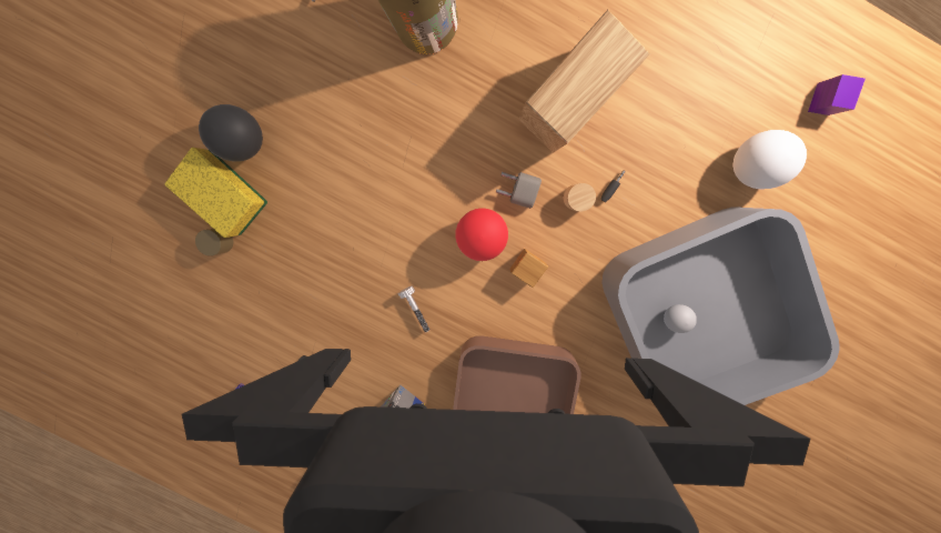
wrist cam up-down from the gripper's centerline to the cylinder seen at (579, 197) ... Up: 4.4 cm
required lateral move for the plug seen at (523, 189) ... Right
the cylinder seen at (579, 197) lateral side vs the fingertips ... Right
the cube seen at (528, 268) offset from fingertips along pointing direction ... 26.1 cm
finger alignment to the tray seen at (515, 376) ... Right: 3.8 cm and down: 17.4 cm
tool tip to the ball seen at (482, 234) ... 23.7 cm
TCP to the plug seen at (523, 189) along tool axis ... 27.7 cm
